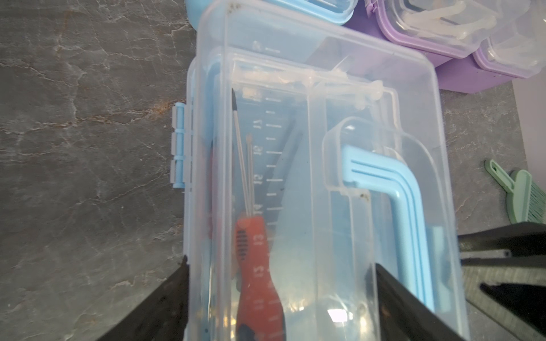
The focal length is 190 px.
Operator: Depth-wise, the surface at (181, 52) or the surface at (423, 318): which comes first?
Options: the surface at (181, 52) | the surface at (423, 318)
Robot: the surface at (423, 318)
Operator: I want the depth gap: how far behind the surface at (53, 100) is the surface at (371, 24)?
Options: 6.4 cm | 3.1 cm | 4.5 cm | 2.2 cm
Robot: 4.5 cm
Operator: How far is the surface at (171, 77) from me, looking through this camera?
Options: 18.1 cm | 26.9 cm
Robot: 18.1 cm
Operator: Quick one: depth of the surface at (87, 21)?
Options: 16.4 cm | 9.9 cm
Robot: 16.4 cm
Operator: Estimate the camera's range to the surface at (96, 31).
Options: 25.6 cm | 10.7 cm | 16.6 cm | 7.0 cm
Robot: 16.6 cm
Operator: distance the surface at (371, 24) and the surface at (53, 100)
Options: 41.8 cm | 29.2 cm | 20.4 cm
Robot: 29.2 cm
